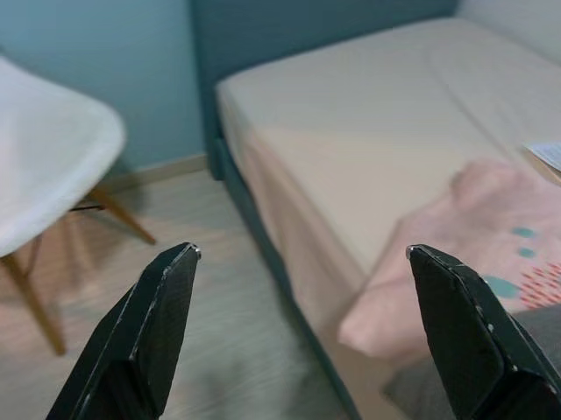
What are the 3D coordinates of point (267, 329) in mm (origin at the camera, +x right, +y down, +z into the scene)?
(-42, 298, 857)

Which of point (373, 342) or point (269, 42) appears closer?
point (373, 342)

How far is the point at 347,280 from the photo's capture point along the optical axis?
0.523 m

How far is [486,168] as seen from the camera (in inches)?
21.07

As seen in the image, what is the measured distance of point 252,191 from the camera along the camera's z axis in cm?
78.0

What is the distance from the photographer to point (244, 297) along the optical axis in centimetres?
90.0

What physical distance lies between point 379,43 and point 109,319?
1018 mm

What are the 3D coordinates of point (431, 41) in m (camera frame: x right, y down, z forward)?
(0.390, -0.438, 0.951)

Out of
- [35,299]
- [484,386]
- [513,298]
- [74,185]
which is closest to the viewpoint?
[484,386]

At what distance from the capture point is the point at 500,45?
95.4 centimetres

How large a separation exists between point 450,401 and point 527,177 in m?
0.501

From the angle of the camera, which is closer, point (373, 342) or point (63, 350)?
point (373, 342)

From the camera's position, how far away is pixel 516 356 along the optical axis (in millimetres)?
66

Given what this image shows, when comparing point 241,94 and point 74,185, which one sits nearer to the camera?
point 74,185

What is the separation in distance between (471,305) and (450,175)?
59.6cm

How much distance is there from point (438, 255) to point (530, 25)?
1.123m

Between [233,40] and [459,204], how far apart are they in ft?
2.052

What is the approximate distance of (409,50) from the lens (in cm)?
91.8

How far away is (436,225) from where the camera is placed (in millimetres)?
494

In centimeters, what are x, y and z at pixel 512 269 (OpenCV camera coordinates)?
(23.4, 6.7, 36.6)

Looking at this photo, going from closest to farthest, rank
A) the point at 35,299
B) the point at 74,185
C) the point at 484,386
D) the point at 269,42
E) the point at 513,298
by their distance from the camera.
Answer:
1. the point at 484,386
2. the point at 513,298
3. the point at 74,185
4. the point at 35,299
5. the point at 269,42

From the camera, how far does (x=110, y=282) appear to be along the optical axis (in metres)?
0.899
